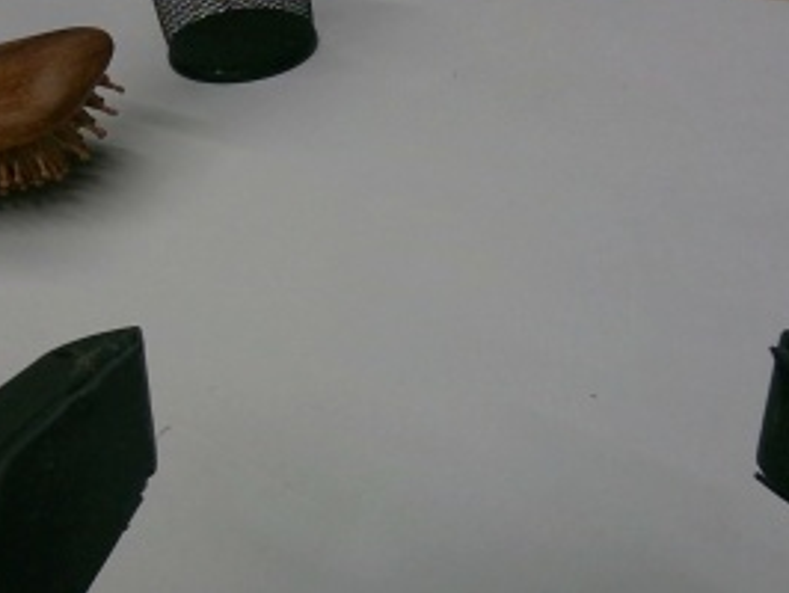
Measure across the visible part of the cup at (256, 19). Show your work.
Physical span ≈ 7.9 cm
Endpoints: (158, 19), (312, 19)
Apparent span = 312 − 158 = 154 px
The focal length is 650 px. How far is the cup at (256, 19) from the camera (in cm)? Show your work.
Distance from the camera = focal length × physical span ÷ apparent span = 650 × 7.9 ÷ 154 = 33.3 cm
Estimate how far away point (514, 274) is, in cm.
22.3
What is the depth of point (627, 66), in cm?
32.3
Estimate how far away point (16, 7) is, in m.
0.425
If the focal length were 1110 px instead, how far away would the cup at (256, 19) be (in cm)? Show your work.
Distance from the camera = focal length × physical span ÷ apparent span = 1110 × 7.9 ÷ 154 = 56.9 cm
